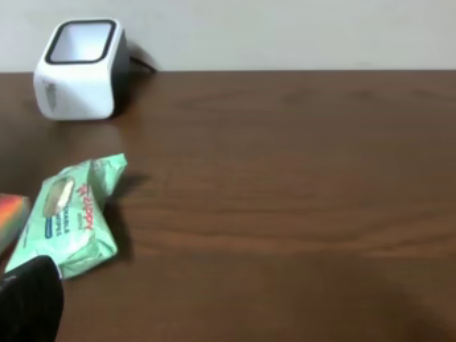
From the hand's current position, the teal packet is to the left.
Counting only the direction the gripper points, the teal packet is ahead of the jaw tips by 16.5 cm.
